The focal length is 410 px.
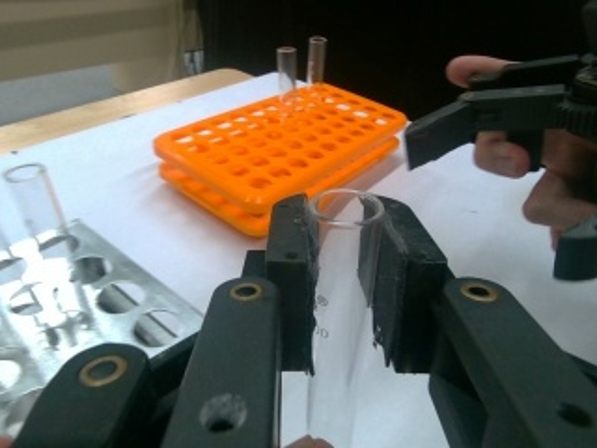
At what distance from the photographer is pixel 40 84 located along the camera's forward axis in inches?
68.40

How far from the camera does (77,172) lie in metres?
0.365

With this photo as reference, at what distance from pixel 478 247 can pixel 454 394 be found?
0.992ft

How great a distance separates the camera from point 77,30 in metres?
1.454

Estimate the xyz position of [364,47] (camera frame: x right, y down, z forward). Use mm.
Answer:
(193, -513, 1177)

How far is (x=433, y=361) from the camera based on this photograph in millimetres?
78

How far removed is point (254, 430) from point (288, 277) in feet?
0.115

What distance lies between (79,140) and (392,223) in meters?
0.408

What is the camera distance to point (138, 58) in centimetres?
168.4

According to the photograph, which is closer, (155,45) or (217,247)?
(217,247)

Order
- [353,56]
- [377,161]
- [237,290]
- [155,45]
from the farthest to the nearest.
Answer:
[155,45], [353,56], [377,161], [237,290]

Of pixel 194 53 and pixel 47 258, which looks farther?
pixel 194 53

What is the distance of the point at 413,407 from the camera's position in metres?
0.224

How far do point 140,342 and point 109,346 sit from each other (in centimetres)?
9.7

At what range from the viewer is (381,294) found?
0.284ft

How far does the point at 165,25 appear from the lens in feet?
5.563

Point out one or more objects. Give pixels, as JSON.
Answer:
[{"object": "clear glass test tube", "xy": [340, 280]}]

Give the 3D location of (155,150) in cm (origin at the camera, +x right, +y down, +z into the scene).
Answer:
(-11.6, -6.0, 33.0)
